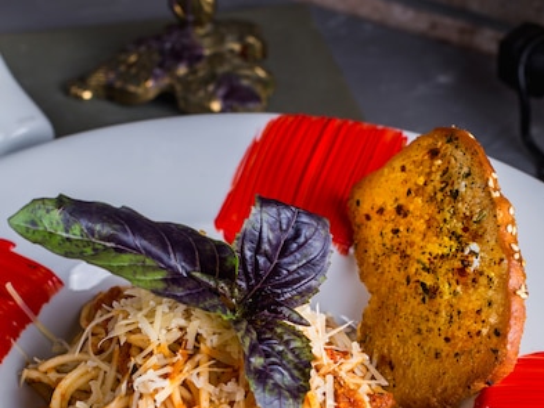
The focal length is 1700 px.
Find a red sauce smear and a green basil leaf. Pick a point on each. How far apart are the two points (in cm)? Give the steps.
Red sauce smear: at (307, 169), depth ≈ 66.8 cm
Green basil leaf: at (136, 251), depth ≈ 55.5 cm
Offset in the image plane ≈ 6.6 cm
Depth offset = 66.8 - 55.5 = 11.3 cm
Total distance = √(offset in the image plane² + depth offset²) = √(6.6² + 11.3²) = 13.1 cm
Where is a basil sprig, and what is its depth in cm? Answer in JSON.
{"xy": [211, 278], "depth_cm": 56.4}
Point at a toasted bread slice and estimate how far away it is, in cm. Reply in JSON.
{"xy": [438, 271], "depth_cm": 59.1}
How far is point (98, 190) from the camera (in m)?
0.66
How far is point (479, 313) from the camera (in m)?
0.57
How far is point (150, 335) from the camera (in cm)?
57.1
